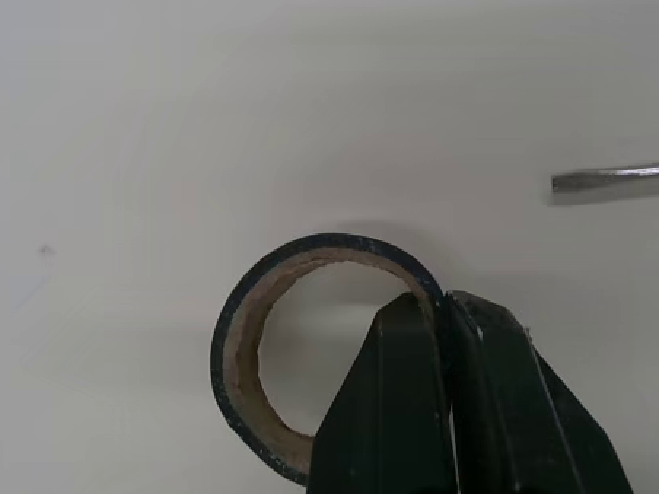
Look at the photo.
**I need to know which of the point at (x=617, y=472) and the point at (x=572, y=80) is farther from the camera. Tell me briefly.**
The farther one is the point at (x=572, y=80).

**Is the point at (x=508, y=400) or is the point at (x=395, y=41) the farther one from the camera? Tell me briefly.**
The point at (x=395, y=41), by depth.

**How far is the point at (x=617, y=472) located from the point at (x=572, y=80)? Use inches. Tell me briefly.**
About 3.0 inches apart.

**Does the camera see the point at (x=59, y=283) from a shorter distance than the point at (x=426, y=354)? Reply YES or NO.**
NO.

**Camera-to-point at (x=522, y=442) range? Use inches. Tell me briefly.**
Estimated at 2.3 inches.

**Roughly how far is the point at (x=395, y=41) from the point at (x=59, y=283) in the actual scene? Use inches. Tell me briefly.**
The distance is about 3.6 inches.

